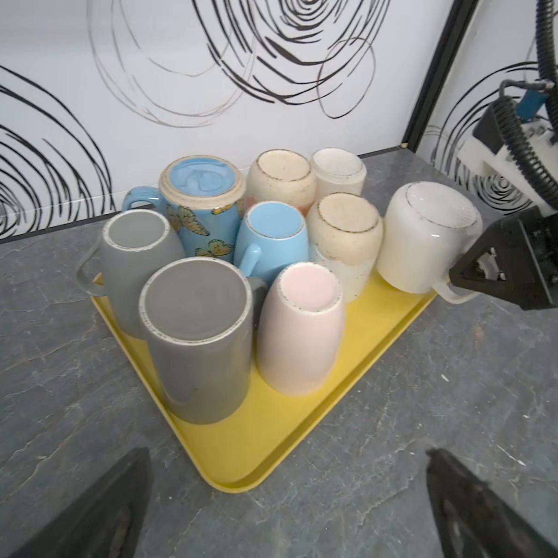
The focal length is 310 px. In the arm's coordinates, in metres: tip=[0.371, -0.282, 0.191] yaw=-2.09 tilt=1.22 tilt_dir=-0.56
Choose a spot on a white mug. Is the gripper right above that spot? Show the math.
White mug: pixel (425, 242)
Where the gripper would land: (254, 543)
Gap right in the picture ≈ 0.145 m
Gap up in the picture ≈ 0.206 m
Picture right, in the arm's axes = (cos(yaw), sin(yaw)) = (cos(-2.09), sin(-2.09)) = (-0.496, -0.868)
Picture up, in the arm's axes = (-sin(yaw), cos(yaw)) = (0.868, -0.496)
Move = gap right × picture right + gap up × picture up = 0.145 × (-0.496, -0.868) + 0.206 × (0.868, -0.496) = (0.107, -0.228) m
New position = tip + move = (0.371, -0.282) + (0.107, -0.228) = (0.478, -0.510) m
Length of the move = √(0.107² + (-0.228)²) = 0.252 m
Lined up (within 0.02 m)? 0.252 ≥ 0.02, so no
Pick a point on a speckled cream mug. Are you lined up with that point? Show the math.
Speckled cream mug: pixel (346, 226)
Where the gripper would land: (254, 543)
Gap right in the picture ≈ 0.072 m
Gap up in the picture ≈ 0.227 m
Picture right, in the arm's axes = (cos(yaw), sin(yaw)) = (cos(-2.09), sin(-2.09)) = (-0.496, -0.868)
Picture up, in the arm's axes = (-sin(yaw), cos(yaw)) = (0.868, -0.496)
Move = gap right × picture right + gap up × picture up = 0.072 × (-0.496, -0.868) + 0.227 × (0.868, -0.496) = (0.161, -0.175) m
New position = tip + move = (0.371, -0.282) + (0.161, -0.175) = (0.532, -0.457) m
Length of the move = √(0.161² + (-0.175)²) = 0.238 m
Lined up (within 0.02 m)? 0.238 ≥ 0.02, so no
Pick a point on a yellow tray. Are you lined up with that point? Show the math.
Yellow tray: pixel (231, 467)
Where the gripper would land: (254, 543)
Gap right in the picture ≈ -0.022 m
Gap up in the picture ≈ 0.046 m
Picture right, in the arm's axes = (cos(yaw), sin(yaw)) = (cos(-2.09), sin(-2.09)) = (-0.496, -0.868)
Picture up, in the arm's axes = (-sin(yaw), cos(yaw)) = (0.868, -0.496)
Move = gap right × picture right + gap up × picture up = -0.022 × (-0.496, -0.868) + 0.046 × (0.868, -0.496) = (0.051, -0.004) m
New position = tip + move = (0.371, -0.282) + (0.051, -0.004) = (0.422, -0.286) m
Length of the move = √(0.051² + (-0.004)²) = 0.051 m
Lined up (within 0.02 m)? 0.051 ≥ 0.02, so no
